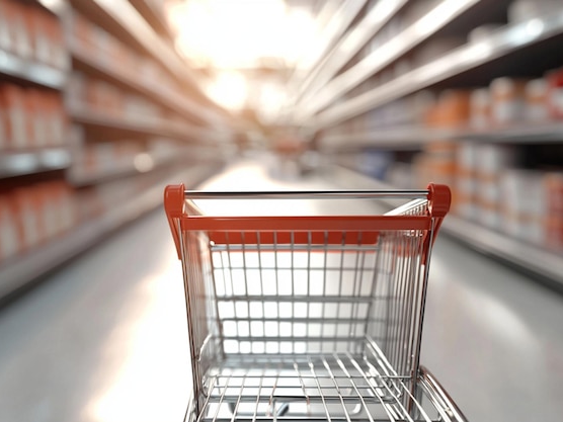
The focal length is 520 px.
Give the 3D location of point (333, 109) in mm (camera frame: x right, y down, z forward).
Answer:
(941, -1825, 9415)

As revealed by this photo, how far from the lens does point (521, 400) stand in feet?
4.39

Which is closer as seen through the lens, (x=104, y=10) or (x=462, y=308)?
(x=462, y=308)

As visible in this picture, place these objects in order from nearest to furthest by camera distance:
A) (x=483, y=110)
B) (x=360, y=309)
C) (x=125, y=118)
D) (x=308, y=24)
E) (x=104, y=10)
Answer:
(x=360, y=309) → (x=483, y=110) → (x=104, y=10) → (x=125, y=118) → (x=308, y=24)

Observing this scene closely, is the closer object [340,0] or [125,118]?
[125,118]

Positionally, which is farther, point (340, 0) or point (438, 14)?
point (340, 0)

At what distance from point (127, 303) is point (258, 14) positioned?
12526mm

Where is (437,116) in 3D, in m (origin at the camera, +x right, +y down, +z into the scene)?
(1.18, -0.71, 3.91)

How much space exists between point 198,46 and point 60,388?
1596cm

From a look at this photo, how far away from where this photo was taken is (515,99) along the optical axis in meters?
2.71

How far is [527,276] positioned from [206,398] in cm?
206

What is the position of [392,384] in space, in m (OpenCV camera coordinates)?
(0.21, 0.33, 1.00)

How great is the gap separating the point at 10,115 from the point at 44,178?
870 millimetres

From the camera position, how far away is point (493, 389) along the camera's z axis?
1.40 metres

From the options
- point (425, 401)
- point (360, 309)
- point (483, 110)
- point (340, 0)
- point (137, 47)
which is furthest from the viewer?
point (340, 0)

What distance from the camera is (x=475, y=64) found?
2985 millimetres

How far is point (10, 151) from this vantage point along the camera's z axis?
100 inches

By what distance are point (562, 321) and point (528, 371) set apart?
55cm

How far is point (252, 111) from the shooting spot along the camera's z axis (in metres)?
23.3

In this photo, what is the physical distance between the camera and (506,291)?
7.68 feet

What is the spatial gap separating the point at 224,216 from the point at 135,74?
487 centimetres

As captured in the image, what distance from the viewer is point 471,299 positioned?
2242 millimetres

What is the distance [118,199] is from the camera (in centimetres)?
521
